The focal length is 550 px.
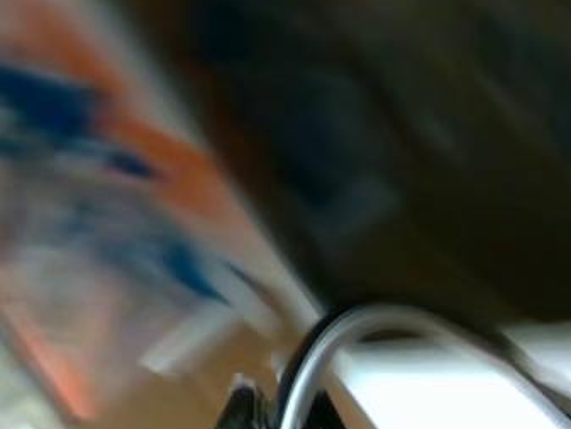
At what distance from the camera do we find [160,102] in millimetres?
1117

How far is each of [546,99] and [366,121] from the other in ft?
1.841

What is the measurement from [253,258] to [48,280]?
1.261 ft

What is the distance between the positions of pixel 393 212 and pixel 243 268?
376 mm

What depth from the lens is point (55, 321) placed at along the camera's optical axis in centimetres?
93.8

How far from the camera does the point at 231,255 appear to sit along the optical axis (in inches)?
42.72

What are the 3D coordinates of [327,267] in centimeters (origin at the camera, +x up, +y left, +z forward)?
(-11.0, -8.7, 115.0)

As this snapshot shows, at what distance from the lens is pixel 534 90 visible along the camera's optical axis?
1490 millimetres

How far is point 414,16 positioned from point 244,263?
79.0 cm

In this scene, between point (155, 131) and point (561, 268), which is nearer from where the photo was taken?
point (155, 131)

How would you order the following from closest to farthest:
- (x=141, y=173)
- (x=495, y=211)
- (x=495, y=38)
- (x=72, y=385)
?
(x=72, y=385), (x=141, y=173), (x=495, y=211), (x=495, y=38)

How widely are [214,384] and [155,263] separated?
0.818 feet

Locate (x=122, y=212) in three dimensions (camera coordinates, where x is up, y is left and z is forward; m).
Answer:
(0.003, 0.308, 1.030)

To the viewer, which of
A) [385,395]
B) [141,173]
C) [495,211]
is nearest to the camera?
[385,395]

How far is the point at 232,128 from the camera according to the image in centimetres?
116.0

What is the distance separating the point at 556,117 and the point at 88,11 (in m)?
1.194

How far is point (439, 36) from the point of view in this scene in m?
1.423

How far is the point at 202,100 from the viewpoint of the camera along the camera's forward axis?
3.777 feet

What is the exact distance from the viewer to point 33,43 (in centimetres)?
104.8

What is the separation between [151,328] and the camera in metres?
0.994

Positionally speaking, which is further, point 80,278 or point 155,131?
point 155,131

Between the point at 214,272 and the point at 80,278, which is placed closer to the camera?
the point at 80,278

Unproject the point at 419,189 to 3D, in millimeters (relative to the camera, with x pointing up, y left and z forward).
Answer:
(58, -306, 1276)
